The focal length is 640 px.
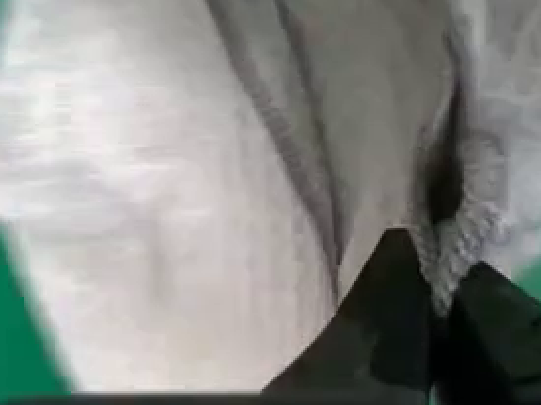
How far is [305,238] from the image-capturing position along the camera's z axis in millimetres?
173

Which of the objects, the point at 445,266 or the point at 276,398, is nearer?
the point at 276,398

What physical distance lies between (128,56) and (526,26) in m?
0.102

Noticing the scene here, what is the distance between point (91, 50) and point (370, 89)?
0.251 ft

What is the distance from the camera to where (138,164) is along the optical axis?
18.1 centimetres

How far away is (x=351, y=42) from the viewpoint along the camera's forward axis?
15.1cm

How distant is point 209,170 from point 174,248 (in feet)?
0.086

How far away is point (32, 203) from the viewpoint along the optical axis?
194 mm

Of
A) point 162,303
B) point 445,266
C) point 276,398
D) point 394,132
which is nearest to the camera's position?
point 276,398

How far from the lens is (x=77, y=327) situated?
0.205 metres

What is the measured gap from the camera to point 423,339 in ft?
0.228

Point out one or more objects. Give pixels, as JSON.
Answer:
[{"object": "light grey towel", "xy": [457, 215]}]

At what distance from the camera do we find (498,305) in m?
0.075

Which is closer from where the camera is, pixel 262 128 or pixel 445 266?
pixel 445 266

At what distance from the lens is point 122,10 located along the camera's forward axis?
17.0 centimetres

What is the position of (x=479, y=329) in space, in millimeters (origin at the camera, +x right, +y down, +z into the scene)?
(23, 14, 70)

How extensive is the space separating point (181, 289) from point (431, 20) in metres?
0.103

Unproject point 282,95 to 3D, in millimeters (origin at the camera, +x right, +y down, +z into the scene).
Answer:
(4, -28, 163)
